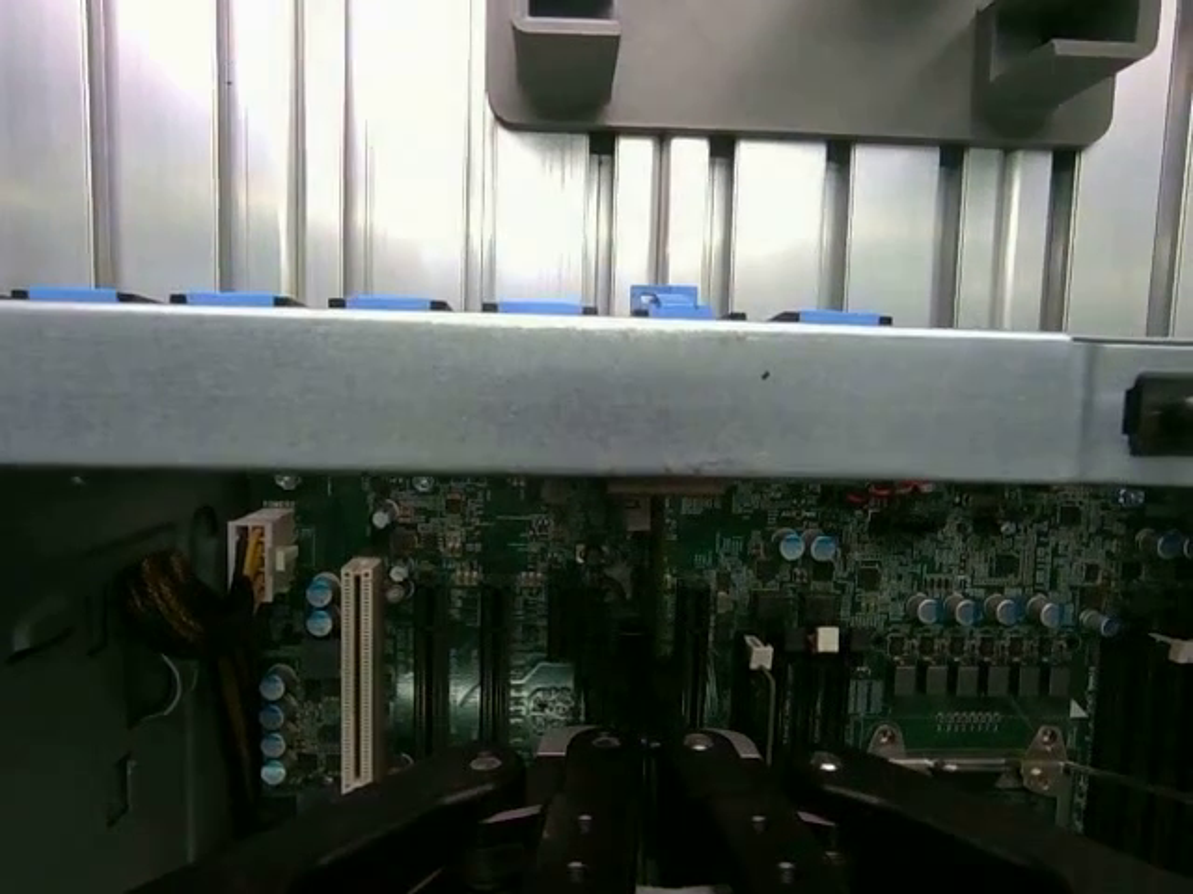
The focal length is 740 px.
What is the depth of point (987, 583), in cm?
24.2
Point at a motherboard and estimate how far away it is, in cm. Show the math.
Pixel: (918, 623)
Opposite edges: (261, 636), (1096, 656)
Size in pixels = √((1096 - 261)² + (656 - 636)²) = 835 px
Real size ≈ 27.6 cm
Distance = focal length × real size / size in pixels = 740 × 27.6 / 835 = 24.5 cm
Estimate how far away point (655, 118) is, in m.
0.237
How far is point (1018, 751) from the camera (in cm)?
24.7
